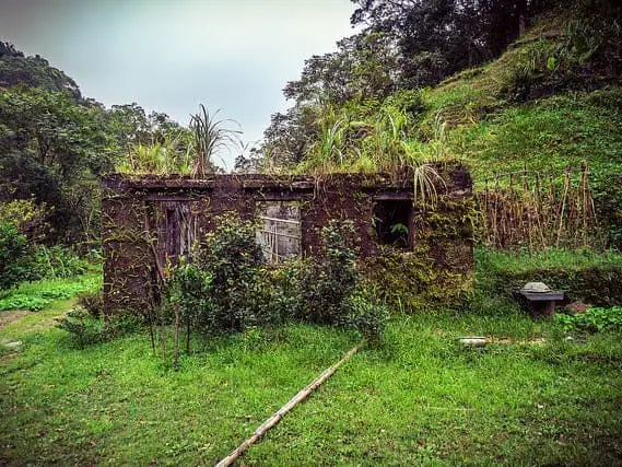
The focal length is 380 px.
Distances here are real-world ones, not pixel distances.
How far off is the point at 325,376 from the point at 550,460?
229 centimetres

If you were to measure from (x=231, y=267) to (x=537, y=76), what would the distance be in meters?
16.7

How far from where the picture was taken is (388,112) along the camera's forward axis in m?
7.32

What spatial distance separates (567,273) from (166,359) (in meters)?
7.19

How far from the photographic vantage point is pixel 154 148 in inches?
271

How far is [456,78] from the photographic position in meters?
21.8

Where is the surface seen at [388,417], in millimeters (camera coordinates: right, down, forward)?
(775, 1844, 3811)

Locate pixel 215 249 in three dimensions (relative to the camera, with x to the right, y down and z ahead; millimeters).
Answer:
(-1464, 252, 5723)

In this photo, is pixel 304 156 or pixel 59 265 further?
pixel 59 265

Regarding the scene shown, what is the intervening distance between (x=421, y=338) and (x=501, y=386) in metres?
1.41

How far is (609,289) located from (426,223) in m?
3.42

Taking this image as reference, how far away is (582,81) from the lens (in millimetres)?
14924

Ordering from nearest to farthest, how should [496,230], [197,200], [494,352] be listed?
[494,352]
[197,200]
[496,230]

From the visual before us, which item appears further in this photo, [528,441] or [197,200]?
[197,200]

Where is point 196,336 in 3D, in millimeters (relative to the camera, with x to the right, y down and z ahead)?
(-1850, 1652, 5986)

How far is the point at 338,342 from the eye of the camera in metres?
5.56

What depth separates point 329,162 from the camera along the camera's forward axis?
7061 mm

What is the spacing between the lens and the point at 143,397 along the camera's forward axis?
4278mm

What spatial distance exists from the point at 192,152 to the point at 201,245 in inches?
69.2

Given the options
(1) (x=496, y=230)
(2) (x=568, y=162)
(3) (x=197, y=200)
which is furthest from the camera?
(2) (x=568, y=162)

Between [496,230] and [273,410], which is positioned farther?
[496,230]

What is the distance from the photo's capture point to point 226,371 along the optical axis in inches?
188

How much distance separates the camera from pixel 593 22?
325 cm
